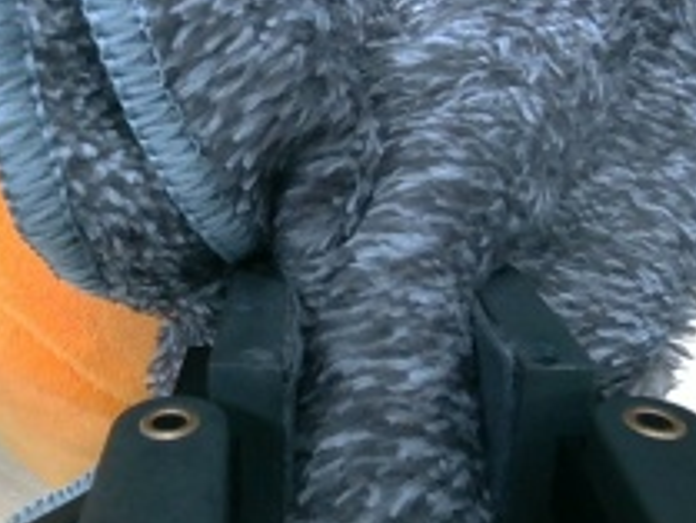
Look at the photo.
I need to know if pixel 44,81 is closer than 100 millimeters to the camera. yes
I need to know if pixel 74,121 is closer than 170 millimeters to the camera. yes
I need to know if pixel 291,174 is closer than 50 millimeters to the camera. no
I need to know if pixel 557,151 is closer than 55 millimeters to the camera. no
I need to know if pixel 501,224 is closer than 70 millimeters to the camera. no
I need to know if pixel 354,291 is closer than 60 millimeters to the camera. no
